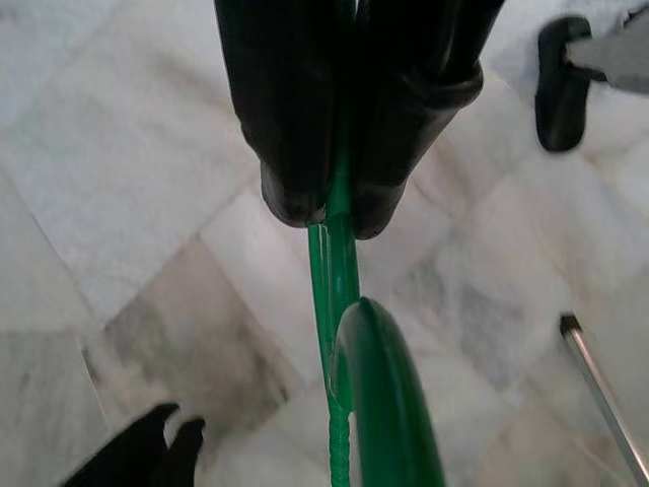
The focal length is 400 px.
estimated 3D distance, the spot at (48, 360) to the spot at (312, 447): 48.3cm
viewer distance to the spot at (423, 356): 67.0cm
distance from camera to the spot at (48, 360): 68.1cm
